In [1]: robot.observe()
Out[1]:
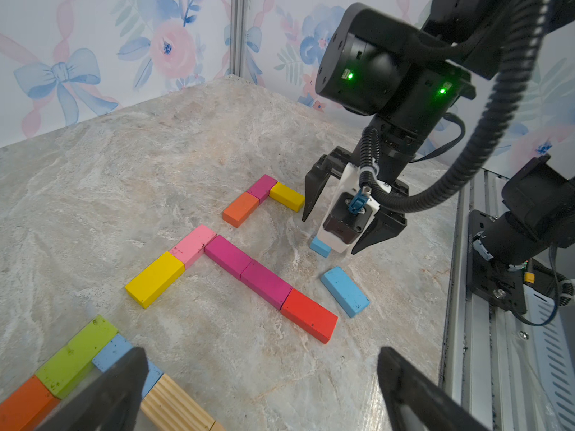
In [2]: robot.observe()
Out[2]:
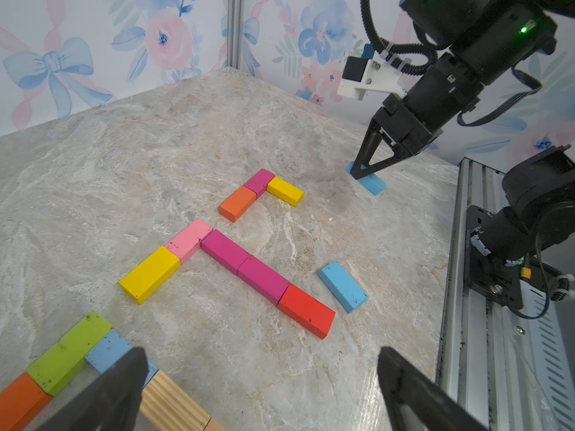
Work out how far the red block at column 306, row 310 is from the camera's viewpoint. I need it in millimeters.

274 mm.

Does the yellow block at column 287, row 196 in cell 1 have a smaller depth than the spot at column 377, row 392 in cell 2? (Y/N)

N.

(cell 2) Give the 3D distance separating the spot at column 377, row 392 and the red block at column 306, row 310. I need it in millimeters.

99 mm.

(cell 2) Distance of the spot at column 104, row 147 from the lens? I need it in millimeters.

394 mm.

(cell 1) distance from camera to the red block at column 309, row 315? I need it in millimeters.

277 mm.

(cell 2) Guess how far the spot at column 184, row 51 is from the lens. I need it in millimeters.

626 mm.

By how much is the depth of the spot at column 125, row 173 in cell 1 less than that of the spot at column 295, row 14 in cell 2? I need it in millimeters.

266 mm.

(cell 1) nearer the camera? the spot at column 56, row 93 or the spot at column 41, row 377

The spot at column 41, row 377.

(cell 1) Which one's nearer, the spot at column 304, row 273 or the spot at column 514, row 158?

The spot at column 304, row 273.

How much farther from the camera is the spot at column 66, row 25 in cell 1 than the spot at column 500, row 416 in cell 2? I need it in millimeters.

127 mm.

